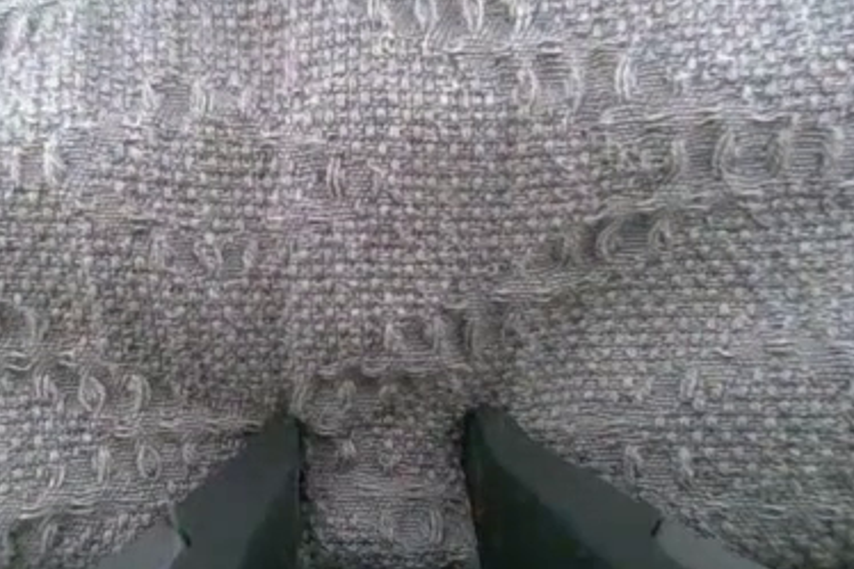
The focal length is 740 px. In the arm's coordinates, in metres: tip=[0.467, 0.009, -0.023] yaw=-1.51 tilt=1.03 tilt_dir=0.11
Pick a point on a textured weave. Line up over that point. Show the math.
Textured weave: pixel (597, 172)
Going straight down, the gripper lands at: (394, 472)
Offset right in the picture ≈ 0.032 m
Offset up in the picture ≈ 0.031 m
Picture right, in the arm's axes = (cos(yaw), sin(yaw)) = (cos(-1.51), sin(-1.51)) = (0.061, -0.998)
Picture up, in the arm's axes = (-sin(yaw), cos(yaw)) = (0.998, 0.061)
Move = offset right * picture right + offset up * picture up = 0.032 * (0.061, -0.998) + 0.031 * (0.998, 0.061) = (0.033, -0.030) m
Goal = tip + move = (0.467, 0.009) + (0.033, -0.030) = (0.500, -0.021) m
Distance to move = sqrt(0.033^2 + (-0.030)^2) = 0.045 m
Lined up before moving (within 0.02 m)? 0.045 >= 0.02, so no
